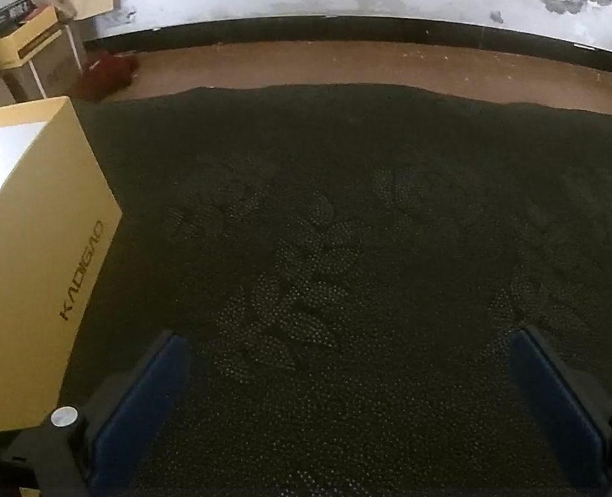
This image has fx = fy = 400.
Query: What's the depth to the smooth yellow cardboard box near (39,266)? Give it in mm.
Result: Depth: 184mm.
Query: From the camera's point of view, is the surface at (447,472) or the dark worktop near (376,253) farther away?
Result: The dark worktop near (376,253) is the farther one.
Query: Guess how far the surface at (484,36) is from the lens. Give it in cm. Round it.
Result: About 128cm from the camera.
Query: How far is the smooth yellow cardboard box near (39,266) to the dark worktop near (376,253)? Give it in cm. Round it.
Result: It comes to 21cm.
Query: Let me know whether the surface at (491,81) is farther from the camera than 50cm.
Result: yes
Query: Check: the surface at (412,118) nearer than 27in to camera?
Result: yes
